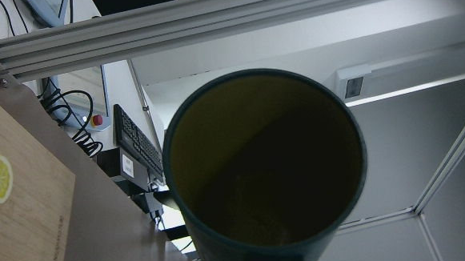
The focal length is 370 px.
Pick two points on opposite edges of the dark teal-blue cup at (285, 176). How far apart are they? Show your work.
True size ≈ 7.0 cm
Edge pixels: (166, 176), (365, 176)
Size in the image = 365 - 166 = 199 px
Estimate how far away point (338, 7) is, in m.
0.528
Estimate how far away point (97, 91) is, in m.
1.053
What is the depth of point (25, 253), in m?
0.478
